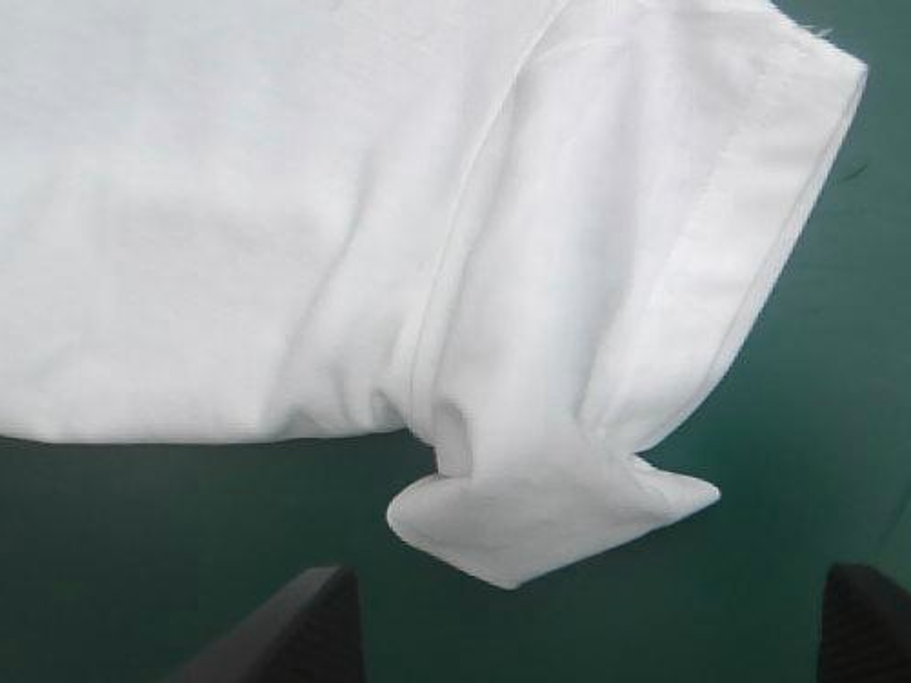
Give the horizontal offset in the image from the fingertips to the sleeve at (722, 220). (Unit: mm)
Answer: 38 mm right
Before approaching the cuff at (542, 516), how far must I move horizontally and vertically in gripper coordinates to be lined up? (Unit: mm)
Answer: 10 mm left, 33 mm down
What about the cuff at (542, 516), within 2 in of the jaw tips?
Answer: No
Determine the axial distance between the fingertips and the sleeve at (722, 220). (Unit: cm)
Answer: Around 13.9 cm
